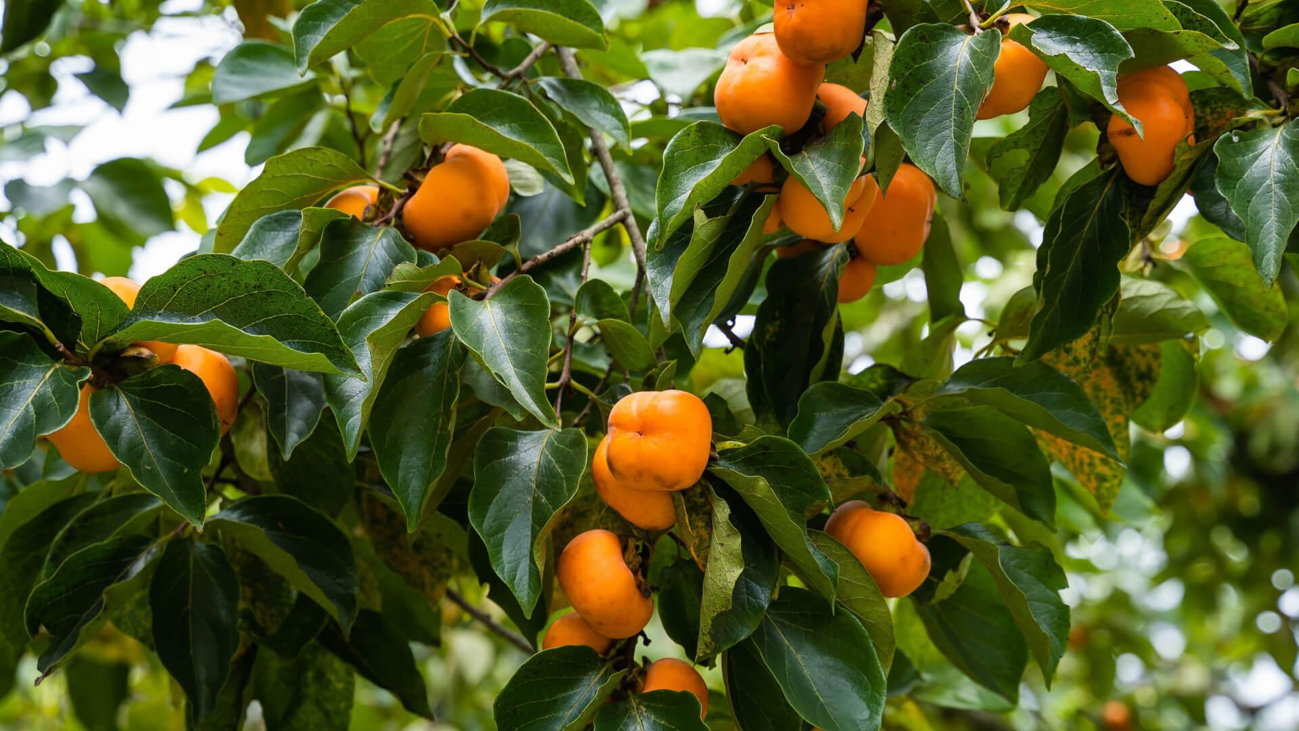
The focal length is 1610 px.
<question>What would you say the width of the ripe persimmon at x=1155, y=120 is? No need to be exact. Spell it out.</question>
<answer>forty-seven millimetres</answer>
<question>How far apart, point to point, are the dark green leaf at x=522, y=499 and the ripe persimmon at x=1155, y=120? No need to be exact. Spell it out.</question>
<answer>four hundred five millimetres</answer>
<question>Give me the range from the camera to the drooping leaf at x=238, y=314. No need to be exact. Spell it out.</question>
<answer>eight hundred thirty-five millimetres</answer>
